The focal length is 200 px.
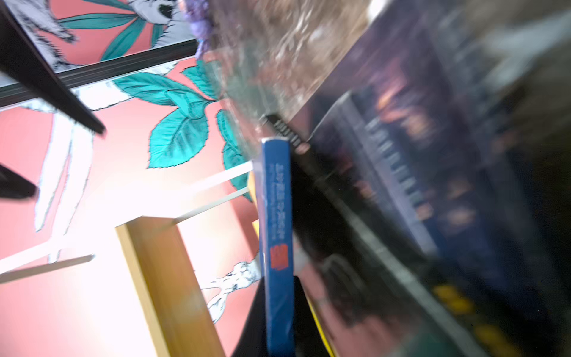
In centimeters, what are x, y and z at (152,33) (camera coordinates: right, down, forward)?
(-37.4, -38.2, 58.4)

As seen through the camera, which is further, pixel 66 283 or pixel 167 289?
pixel 66 283

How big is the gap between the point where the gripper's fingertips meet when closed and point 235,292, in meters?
0.542

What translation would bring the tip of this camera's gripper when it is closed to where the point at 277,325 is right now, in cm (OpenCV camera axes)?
(-0.1, -0.9, -3.7)

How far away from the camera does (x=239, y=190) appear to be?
1.497 feet

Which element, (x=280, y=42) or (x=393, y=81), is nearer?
(x=393, y=81)

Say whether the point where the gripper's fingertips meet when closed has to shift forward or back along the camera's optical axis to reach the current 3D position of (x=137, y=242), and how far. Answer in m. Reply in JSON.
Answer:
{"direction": "forward", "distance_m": 0.143}

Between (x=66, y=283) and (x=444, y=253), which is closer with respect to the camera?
(x=444, y=253)

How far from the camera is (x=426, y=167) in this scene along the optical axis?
0.068 m

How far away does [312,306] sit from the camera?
186 mm

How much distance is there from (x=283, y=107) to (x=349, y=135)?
132 mm

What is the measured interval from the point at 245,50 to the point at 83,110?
17.8 centimetres

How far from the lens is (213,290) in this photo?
1.799ft

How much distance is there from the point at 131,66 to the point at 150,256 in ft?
2.016

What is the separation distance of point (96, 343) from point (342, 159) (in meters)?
0.733

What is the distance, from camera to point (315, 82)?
0.135 meters

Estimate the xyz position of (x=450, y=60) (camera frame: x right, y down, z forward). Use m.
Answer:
(0.045, -0.028, 0.053)

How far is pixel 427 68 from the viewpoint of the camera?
5.8cm

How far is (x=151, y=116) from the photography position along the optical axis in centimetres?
61.4

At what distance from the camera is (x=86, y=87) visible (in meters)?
0.594

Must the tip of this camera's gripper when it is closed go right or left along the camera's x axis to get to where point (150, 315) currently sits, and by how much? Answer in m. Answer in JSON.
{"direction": "left", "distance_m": 0.139}

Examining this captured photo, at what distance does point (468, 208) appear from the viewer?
0.202 ft

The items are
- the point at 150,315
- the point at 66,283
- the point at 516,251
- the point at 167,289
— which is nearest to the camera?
the point at 516,251

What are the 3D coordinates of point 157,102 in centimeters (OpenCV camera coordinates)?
(-38.4, -20.8, 62.5)

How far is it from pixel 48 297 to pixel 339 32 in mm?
798

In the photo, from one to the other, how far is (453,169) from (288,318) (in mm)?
65

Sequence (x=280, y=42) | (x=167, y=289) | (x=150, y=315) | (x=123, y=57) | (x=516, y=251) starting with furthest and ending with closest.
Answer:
(x=123, y=57) → (x=167, y=289) → (x=150, y=315) → (x=280, y=42) → (x=516, y=251)
